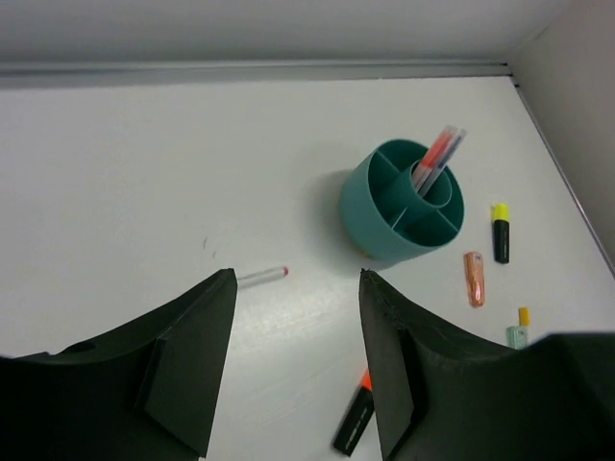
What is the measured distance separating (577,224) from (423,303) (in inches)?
17.81

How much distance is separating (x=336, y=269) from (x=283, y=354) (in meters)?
0.128

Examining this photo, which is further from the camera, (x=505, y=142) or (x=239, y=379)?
(x=505, y=142)

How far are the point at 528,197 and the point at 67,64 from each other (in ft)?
2.530

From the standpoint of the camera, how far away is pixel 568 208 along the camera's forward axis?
2.483 feet

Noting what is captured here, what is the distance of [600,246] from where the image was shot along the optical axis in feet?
2.500

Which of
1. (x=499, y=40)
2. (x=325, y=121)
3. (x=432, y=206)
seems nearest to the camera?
(x=432, y=206)

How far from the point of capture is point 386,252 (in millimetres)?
474

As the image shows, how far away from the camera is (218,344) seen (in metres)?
0.126

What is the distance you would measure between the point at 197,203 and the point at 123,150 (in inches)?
4.02

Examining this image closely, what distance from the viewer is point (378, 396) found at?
11.0cm

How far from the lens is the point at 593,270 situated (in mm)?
723

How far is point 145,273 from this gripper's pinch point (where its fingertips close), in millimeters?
299

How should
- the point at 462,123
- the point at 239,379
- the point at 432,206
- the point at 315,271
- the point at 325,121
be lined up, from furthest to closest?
1. the point at 462,123
2. the point at 325,121
3. the point at 315,271
4. the point at 432,206
5. the point at 239,379

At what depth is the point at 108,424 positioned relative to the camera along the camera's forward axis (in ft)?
0.203

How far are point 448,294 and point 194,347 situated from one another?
1.688 feet

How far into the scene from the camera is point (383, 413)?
0.335 feet

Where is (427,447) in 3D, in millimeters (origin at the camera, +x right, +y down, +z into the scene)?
(22, 42, 72)

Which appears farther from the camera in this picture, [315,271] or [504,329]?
[504,329]

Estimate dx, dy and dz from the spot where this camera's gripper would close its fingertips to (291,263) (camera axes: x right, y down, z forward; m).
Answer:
(-0.017, 0.022, 0.319)

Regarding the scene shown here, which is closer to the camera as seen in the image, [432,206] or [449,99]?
[432,206]

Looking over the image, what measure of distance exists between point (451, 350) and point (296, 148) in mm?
483

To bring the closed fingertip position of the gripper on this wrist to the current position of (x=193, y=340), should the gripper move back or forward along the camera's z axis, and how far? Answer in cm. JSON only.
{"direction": "back", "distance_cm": 5.0}

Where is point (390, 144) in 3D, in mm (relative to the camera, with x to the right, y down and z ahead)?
(103, -111, 486)

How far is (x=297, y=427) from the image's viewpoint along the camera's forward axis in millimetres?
406

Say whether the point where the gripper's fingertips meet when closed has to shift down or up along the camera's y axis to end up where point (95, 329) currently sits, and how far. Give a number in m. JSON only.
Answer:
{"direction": "down", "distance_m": 0.077}

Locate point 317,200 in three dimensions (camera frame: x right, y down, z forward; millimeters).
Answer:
(9, -42, 515)
